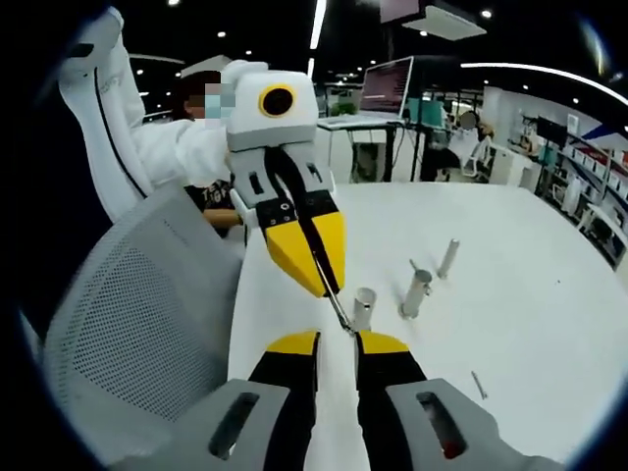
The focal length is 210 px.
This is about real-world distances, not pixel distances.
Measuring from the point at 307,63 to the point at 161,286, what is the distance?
5.41 meters

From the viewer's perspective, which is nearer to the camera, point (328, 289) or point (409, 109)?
point (328, 289)

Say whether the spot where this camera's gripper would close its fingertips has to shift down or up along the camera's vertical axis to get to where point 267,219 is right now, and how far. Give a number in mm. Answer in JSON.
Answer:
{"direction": "up", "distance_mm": 75}

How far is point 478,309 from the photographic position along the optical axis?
21.8cm

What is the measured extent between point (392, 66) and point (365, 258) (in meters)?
0.70

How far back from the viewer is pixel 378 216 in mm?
421

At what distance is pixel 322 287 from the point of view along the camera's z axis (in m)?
0.11

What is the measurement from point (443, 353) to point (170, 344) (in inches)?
11.43

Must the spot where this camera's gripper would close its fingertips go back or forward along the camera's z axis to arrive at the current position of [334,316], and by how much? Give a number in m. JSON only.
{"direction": "forward", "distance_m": 0.110}

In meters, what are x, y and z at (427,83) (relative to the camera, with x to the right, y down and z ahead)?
(0.895, -1.401, 1.310)

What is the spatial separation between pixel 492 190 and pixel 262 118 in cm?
80.2

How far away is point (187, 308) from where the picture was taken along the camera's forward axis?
0.19 meters

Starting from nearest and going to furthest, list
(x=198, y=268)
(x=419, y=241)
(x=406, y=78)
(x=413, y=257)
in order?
(x=198, y=268)
(x=413, y=257)
(x=419, y=241)
(x=406, y=78)

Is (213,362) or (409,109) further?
(409,109)

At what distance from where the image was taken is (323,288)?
0.365ft

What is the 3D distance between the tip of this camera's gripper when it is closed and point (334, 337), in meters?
0.10

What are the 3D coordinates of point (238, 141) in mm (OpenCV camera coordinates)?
(-68, -77, 139)

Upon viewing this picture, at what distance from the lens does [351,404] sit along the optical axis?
149mm

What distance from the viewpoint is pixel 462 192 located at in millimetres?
540

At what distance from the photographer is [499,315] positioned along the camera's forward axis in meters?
0.20

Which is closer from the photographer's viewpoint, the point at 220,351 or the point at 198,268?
the point at 220,351

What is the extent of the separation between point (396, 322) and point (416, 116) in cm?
186.6

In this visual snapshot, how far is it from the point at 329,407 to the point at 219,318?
17.3 cm

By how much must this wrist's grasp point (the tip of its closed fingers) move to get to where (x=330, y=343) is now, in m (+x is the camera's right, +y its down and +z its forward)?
(0.000, 0.049, 0.080)

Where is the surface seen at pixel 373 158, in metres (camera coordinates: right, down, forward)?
(0.555, -0.985, 2.320)

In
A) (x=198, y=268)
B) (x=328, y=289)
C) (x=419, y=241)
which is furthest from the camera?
(x=419, y=241)

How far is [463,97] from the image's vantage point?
3.37 metres
